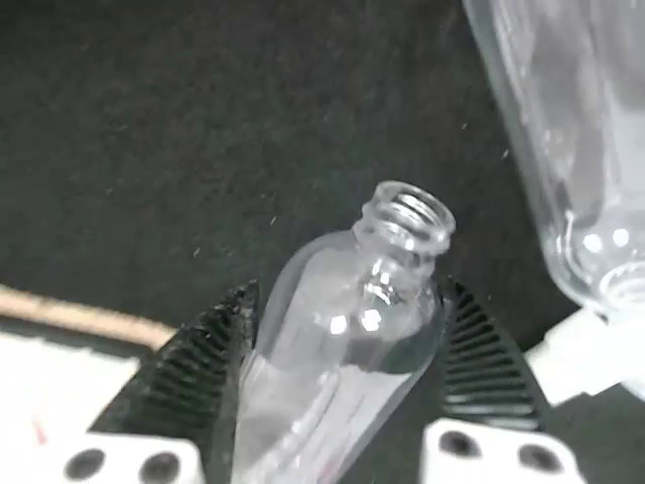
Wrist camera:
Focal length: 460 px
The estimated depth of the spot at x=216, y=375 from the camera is 97 millimeters.
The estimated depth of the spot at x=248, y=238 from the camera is 145 millimeters.
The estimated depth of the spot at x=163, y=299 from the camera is 155 millimeters.
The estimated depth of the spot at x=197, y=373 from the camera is 96 millimeters.
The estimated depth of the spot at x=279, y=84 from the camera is 126 millimeters.
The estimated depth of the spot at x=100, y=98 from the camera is 129 millimeters.
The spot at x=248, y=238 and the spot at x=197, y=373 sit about 57 millimeters from each other.
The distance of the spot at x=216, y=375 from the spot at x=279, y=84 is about 78 millimeters.
